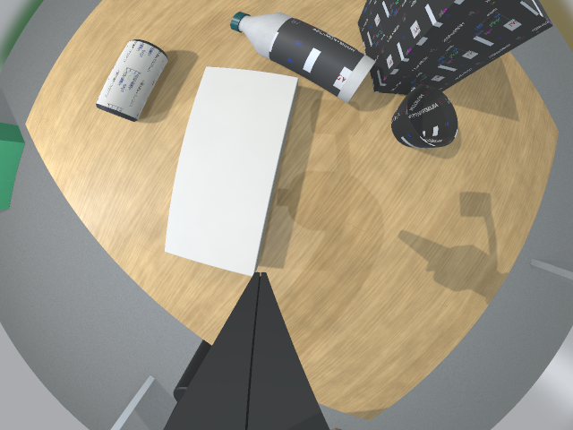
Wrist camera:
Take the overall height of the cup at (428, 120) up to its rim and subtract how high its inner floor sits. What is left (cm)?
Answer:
6.5
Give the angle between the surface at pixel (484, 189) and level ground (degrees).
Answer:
0
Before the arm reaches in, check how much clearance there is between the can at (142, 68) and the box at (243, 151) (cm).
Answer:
8.0
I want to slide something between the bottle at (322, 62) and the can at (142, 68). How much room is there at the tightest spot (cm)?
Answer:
10.0
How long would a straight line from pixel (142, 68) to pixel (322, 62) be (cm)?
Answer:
23.4
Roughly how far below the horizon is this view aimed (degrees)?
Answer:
84
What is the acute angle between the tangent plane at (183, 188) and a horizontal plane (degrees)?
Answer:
0
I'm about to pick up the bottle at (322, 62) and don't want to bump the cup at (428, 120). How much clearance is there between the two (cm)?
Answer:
5.2
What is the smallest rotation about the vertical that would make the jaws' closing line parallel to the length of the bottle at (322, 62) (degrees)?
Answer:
33
